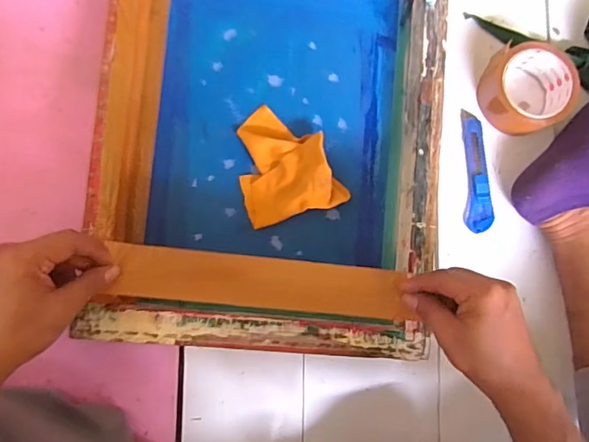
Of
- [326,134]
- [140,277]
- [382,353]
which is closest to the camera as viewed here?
[140,277]

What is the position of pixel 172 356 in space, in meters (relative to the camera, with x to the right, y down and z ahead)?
(-0.133, 0.148, 0.535)

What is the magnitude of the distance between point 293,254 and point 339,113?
17.2 cm

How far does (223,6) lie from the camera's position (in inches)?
21.81

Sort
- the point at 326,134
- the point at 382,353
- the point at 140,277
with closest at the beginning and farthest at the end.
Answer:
the point at 140,277 < the point at 382,353 < the point at 326,134

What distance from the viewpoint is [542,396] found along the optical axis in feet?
1.290

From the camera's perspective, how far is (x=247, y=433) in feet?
1.749

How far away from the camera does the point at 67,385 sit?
504 millimetres

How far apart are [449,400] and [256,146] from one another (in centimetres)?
36.2

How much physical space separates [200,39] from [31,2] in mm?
183

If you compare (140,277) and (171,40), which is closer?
(140,277)

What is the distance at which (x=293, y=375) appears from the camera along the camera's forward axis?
54.3 cm

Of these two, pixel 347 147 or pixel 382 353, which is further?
pixel 347 147

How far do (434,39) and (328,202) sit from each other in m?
0.217

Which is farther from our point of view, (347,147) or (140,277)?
(347,147)

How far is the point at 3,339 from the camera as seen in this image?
0.359 meters

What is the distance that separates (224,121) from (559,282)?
0.419 meters

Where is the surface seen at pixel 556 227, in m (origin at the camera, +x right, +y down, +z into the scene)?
(0.293, 0.007, 0.556)

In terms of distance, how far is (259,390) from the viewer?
0.539 m

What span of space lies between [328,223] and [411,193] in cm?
9.7

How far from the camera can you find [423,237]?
533mm

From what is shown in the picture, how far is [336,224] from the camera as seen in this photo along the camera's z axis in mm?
560

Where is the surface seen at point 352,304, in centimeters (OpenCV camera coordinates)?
(6.1, 8.9, 52.7)
